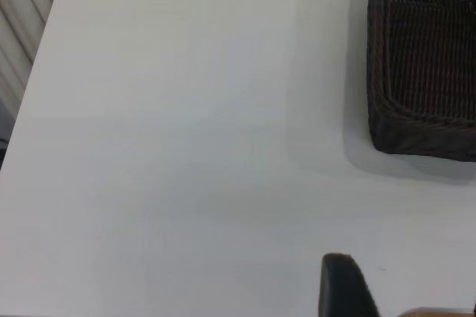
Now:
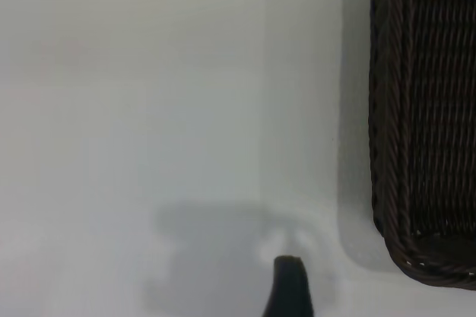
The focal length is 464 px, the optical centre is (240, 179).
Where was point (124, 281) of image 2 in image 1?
[177, 170]
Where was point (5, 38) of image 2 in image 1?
[113, 19]
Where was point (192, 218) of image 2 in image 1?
[233, 132]
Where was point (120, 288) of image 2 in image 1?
[174, 174]
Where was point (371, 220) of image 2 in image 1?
[368, 140]
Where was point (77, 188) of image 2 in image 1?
[150, 109]
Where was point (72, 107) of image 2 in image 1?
[153, 60]
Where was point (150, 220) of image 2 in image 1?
[201, 132]
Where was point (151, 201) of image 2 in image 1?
[203, 120]
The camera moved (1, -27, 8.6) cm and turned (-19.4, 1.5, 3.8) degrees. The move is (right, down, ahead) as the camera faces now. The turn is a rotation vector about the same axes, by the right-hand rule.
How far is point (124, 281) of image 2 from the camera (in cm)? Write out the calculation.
In image 1: (177, 170)
Lens distortion: small
Corrected for the turn = (177, 170) rotated by (19.4, -1.5, -3.8) degrees = (154, 10)
Shift in y = 10 - 281 = -271 px
Pixels from centre = 10 - 179 = -169 px
Depth = (focal length * move down - pixels from centre * move ahead) / shift = (464 * (-27) - (-169) * 8.6) / (-271) = (-12528 - (-1453.4)) / (-271) = -11074.6 / (-271) = 40.9 cm
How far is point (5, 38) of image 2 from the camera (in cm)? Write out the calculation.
In image 1: (113, 19)
Lens distortion: small
Corrected for the turn = (113, 19) rotated by (19.4, -1.5, -3.8) degrees = (54, -179)
Shift in y = -179 - 38 = -217 px
Pixels from centre = -179 - 179 = -358 px
Depth = (focal length * move down - pixels from centre * move ahead) / shift = (464 * (-27) - (-358) * 8.6) / (-217) = (-12528 - (-3078.8)) / (-217) = -9449.2 / (-217) = 43.5 cm
